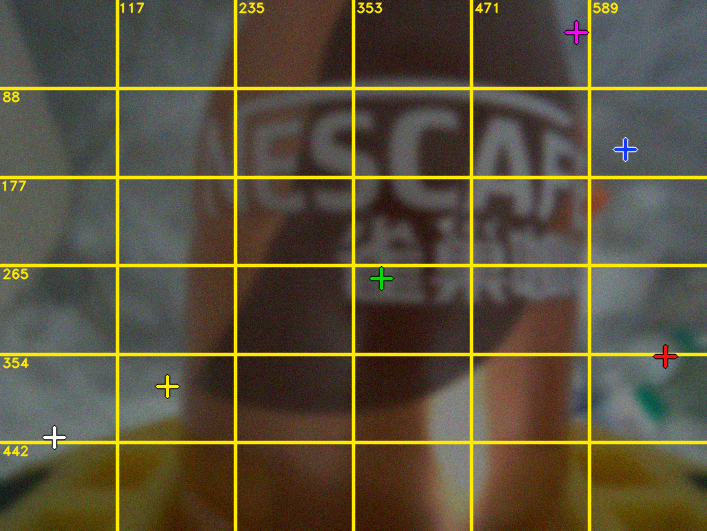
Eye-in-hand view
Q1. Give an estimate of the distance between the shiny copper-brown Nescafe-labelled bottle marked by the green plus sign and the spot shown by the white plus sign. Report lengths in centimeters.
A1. 27.6 centimeters

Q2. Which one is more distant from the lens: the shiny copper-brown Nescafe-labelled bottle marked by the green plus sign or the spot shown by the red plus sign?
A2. the spot shown by the red plus sign

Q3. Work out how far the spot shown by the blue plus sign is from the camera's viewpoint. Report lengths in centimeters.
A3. 49.3 centimeters

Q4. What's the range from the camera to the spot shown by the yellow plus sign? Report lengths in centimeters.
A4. 27.1 centimeters

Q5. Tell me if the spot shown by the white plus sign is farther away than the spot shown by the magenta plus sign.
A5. no

